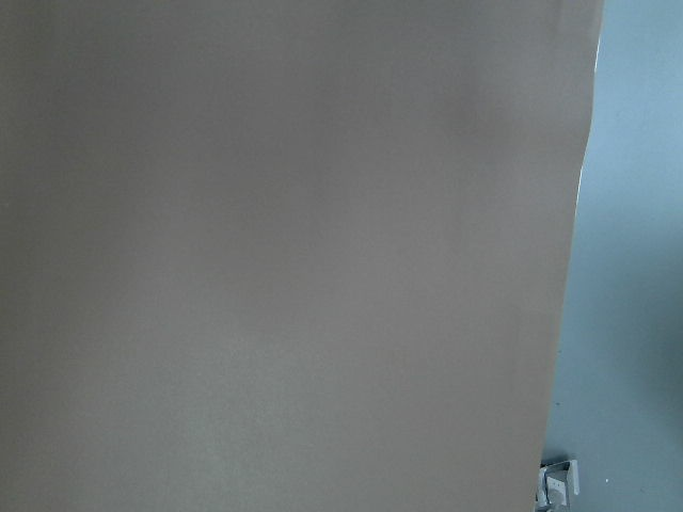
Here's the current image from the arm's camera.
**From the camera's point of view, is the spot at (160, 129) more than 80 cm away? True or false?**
false

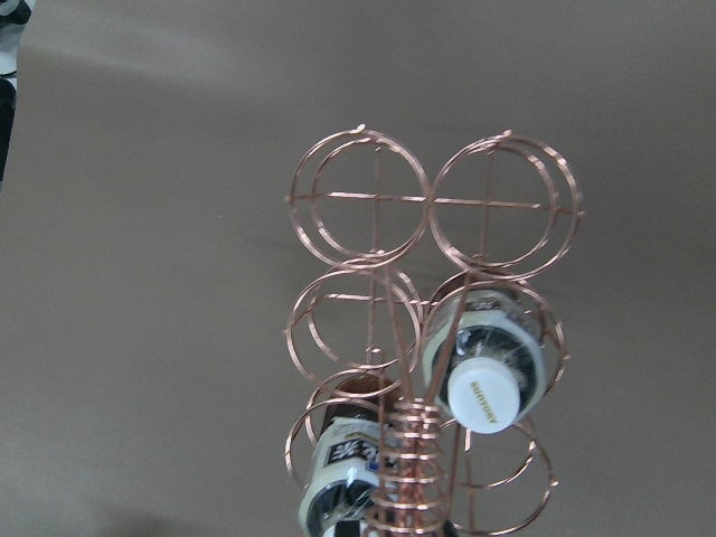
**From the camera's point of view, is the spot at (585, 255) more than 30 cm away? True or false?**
true

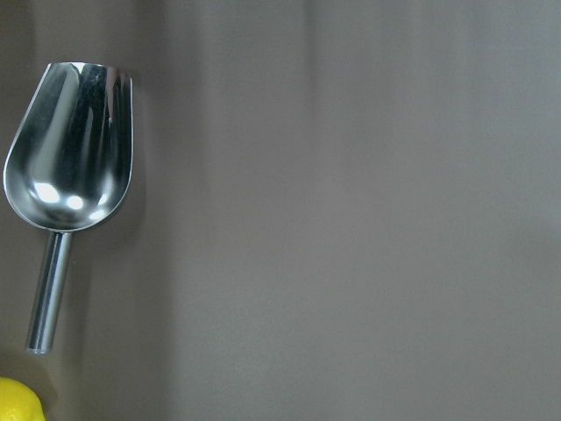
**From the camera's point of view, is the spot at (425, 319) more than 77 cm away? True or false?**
false

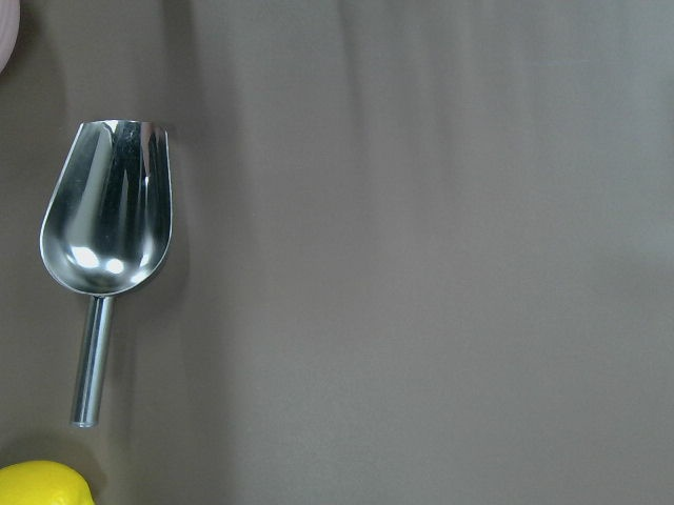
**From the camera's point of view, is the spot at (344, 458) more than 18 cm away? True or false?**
true

